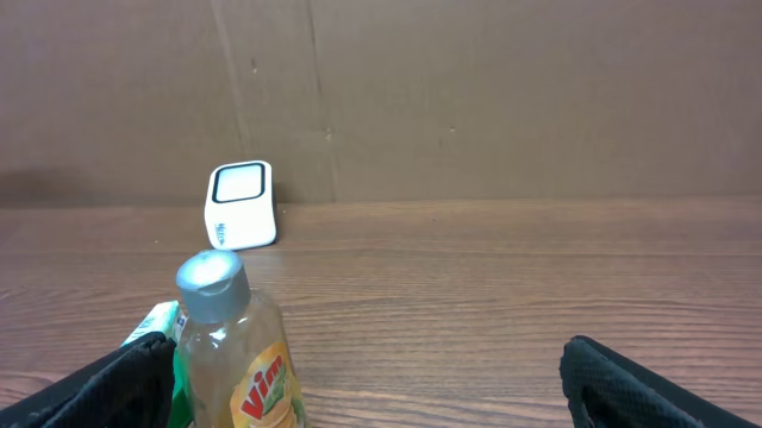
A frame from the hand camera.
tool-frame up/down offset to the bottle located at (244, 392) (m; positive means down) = +0.094
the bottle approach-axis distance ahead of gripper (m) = 0.068
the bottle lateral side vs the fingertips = left
